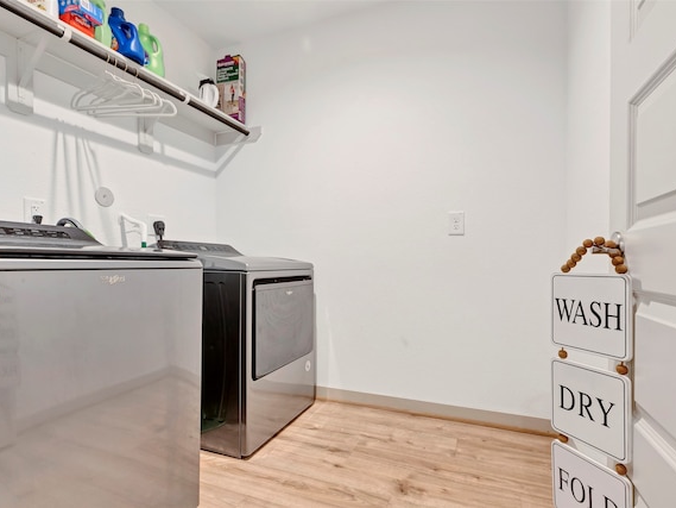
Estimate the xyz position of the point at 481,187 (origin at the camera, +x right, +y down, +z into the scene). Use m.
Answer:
(0.72, -0.33, 1.82)

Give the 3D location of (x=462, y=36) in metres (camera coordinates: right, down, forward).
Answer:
(0.63, -1.11, 1.86)

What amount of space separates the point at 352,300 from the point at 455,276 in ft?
1.88

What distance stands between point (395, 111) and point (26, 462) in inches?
77.9

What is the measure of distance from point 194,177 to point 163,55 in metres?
0.68

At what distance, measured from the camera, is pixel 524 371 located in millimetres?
1757

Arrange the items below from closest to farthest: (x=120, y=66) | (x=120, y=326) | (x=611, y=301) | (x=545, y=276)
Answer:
(x=611, y=301) < (x=120, y=326) < (x=120, y=66) < (x=545, y=276)

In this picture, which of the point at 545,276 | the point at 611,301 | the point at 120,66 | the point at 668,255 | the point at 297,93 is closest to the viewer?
the point at 668,255

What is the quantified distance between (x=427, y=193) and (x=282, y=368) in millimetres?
1153

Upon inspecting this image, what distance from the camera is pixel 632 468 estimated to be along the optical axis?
0.64 m

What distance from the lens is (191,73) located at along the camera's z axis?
7.25ft

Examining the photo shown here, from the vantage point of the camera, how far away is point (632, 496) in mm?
642

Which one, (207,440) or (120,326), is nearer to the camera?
(120,326)

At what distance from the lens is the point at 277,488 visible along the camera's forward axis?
128 cm

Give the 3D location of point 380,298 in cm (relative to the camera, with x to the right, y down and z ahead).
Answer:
(23, 24, 200)

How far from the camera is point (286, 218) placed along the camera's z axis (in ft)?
7.21

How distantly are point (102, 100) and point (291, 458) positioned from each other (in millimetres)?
1749

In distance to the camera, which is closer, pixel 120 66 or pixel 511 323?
pixel 120 66

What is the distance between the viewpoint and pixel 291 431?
1722 mm

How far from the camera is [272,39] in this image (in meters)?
2.25

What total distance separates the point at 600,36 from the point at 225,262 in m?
1.55

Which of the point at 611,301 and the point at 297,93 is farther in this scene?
the point at 297,93

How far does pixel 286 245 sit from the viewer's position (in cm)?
220
